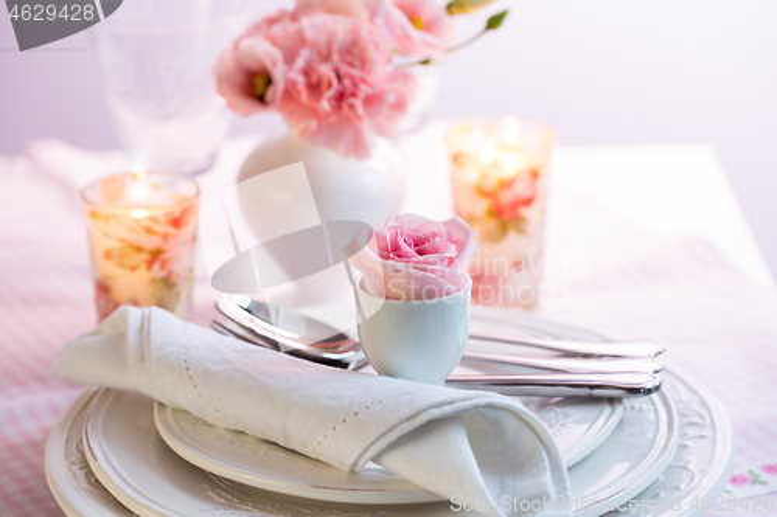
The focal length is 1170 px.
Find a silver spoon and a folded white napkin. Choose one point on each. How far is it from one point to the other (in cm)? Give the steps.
Silver spoon: pixel (350, 348), depth ≈ 55.9 cm
Folded white napkin: pixel (333, 410), depth ≈ 46.5 cm
Gap in the image plane ≈ 1.8 cm
Depth gap = 55.9 - 46.5 = 9.4 cm
Straight-line distance = √(gap in the image plane² + depth gap²) = √(1.8² + 9.4²) = 9.6 cm
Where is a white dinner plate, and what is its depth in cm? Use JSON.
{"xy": [378, 482], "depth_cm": 45.4}
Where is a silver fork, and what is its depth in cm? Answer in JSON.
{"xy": [488, 384], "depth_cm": 52.6}
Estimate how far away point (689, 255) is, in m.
0.758
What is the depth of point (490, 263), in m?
0.690
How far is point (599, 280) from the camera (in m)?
0.742
